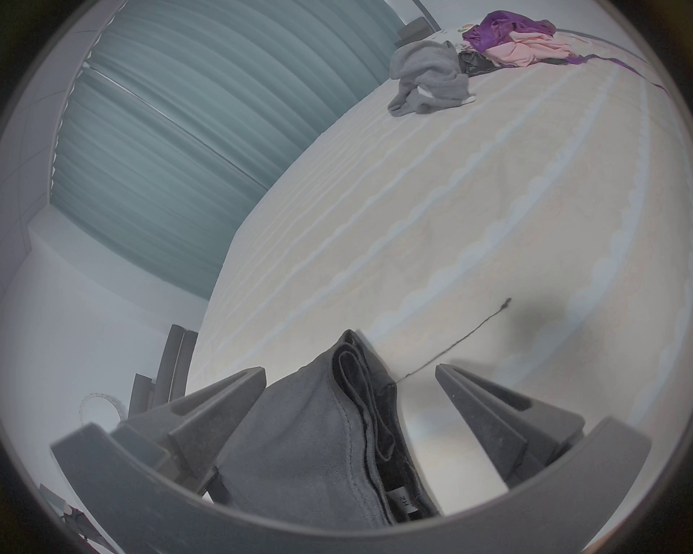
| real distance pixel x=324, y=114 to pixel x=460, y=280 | 1528 millimeters |
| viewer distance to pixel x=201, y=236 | 1479 millimeters |
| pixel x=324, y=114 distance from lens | 1075 millimeters |
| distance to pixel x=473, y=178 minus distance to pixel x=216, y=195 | -1138 millimeters |
